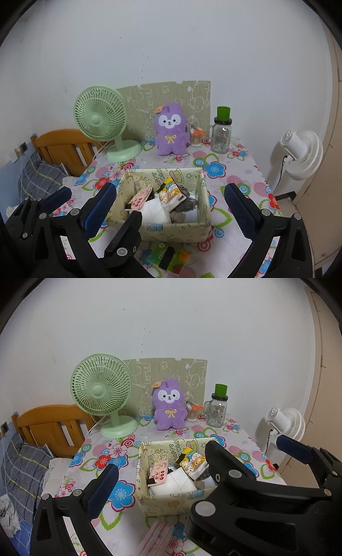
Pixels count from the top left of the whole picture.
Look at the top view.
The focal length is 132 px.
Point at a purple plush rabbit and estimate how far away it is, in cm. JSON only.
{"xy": [171, 130], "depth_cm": 51.4}
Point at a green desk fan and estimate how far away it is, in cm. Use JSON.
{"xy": [99, 118], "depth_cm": 38.7}
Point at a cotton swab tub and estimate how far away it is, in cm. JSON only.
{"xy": [197, 136], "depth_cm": 55.3}
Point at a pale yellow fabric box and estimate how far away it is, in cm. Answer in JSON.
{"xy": [201, 192], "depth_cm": 26.6}
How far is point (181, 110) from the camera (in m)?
0.550
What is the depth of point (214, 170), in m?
0.438
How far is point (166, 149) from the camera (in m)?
0.526
